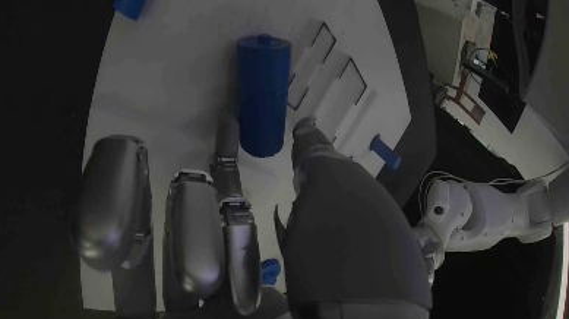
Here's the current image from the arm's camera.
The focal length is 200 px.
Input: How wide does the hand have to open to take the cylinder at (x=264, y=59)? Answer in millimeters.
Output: 28 mm
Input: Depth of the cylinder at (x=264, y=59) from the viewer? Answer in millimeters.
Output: 97 mm
